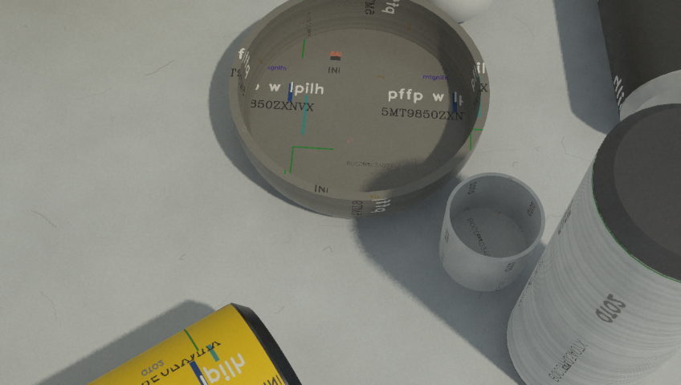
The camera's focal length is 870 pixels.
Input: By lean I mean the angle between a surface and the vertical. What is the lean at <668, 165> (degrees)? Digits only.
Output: 90
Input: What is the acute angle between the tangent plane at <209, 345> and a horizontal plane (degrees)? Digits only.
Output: 28
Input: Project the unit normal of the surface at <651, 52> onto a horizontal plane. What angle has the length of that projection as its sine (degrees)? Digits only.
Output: 45
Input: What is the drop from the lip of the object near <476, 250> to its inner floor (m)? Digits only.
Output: 0.03
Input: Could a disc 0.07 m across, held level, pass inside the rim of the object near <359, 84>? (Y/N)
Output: Y.
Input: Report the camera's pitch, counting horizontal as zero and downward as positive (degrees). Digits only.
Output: 62
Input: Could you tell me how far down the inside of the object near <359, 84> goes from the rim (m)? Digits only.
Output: 0.02
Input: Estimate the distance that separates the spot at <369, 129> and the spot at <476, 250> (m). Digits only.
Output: 0.07
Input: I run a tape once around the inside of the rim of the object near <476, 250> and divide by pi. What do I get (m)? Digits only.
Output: 0.03
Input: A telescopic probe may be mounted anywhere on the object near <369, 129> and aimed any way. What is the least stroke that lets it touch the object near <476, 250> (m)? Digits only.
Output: 0.01
